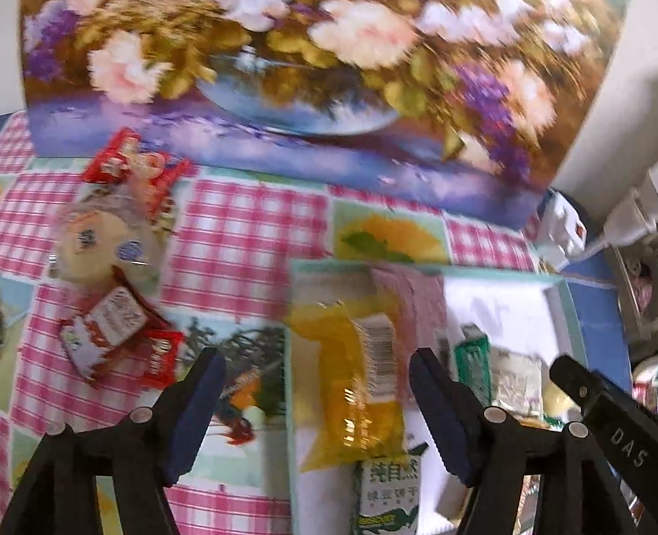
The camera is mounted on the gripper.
range to the glossy yellow packet: 15.5 centimetres
tray position in the image: <568, 298>
